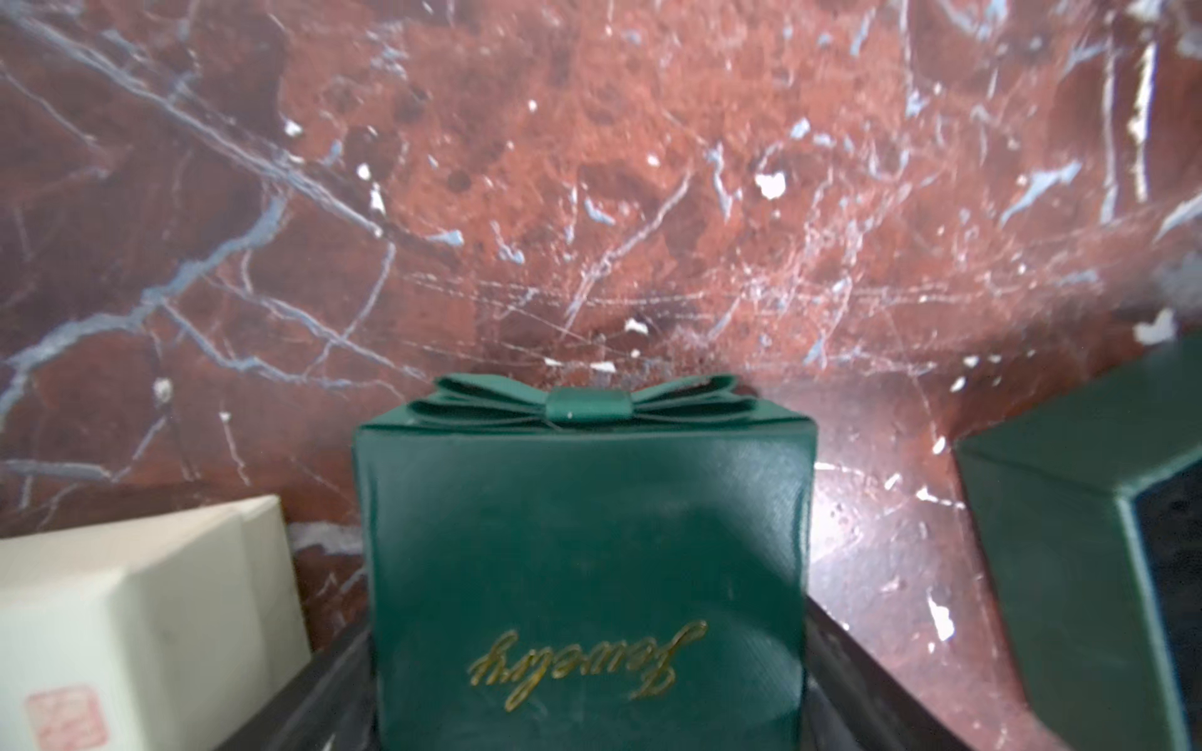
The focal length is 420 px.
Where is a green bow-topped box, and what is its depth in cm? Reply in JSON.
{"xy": [586, 527], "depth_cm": 7.6}
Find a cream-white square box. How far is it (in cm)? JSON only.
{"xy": [152, 627], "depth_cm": 5.9}
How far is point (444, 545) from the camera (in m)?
0.075
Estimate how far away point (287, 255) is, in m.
0.088
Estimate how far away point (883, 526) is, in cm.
10.6
